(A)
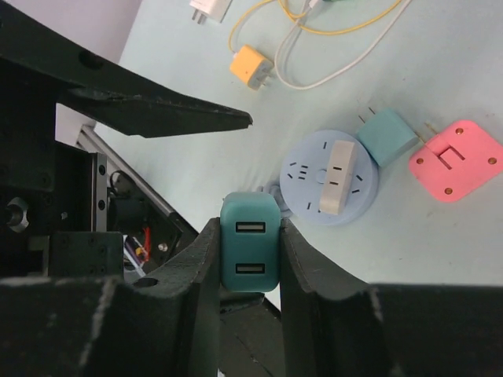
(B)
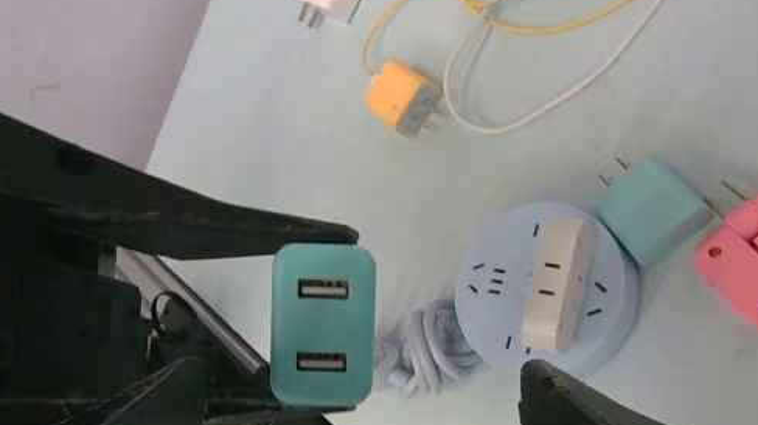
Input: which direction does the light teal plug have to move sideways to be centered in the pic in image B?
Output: Left
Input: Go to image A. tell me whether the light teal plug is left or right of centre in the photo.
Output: Right
